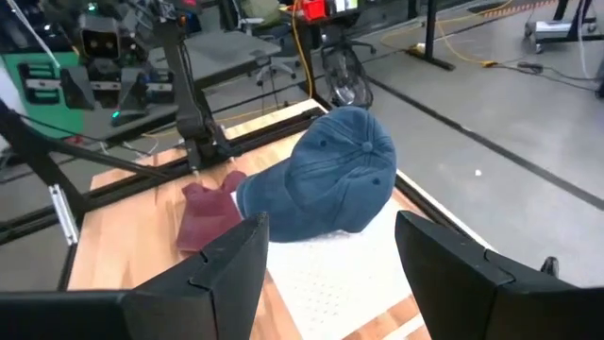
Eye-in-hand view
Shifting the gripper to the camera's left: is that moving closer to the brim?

yes

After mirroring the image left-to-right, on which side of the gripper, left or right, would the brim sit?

right

